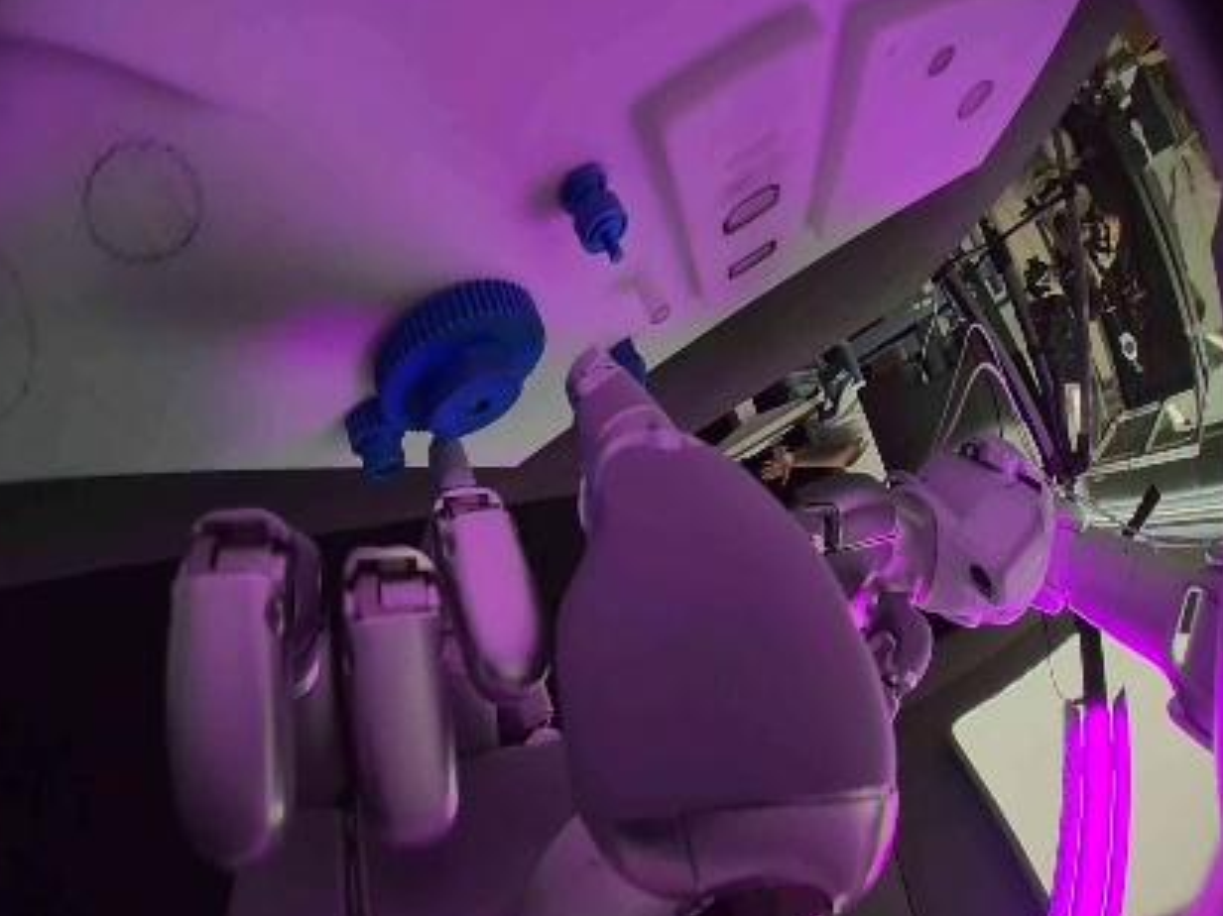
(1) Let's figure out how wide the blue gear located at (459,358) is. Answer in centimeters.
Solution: roughly 5.6 cm
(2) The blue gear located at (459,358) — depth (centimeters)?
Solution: roughly 12.2 cm
